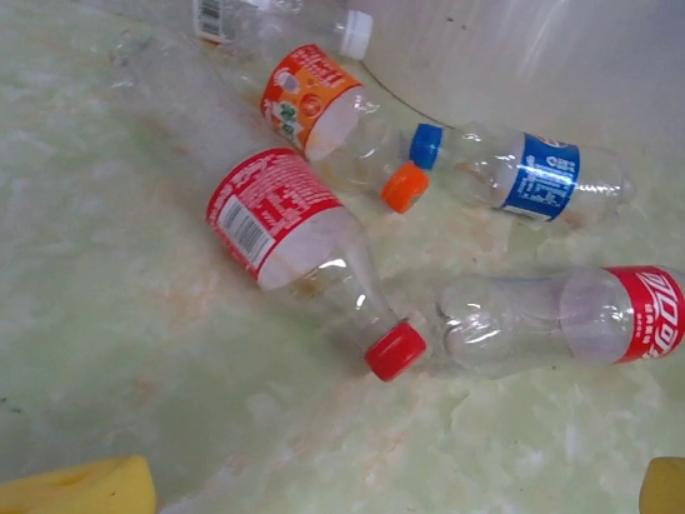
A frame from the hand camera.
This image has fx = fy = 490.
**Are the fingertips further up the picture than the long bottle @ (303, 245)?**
No

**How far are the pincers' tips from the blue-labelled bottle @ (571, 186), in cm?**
28.8 centimeters

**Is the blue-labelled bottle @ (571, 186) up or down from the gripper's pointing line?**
Down

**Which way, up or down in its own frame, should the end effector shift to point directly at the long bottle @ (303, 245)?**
Down

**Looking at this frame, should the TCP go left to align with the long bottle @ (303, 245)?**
Yes

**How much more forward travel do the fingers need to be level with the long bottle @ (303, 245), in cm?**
15.0 centimeters

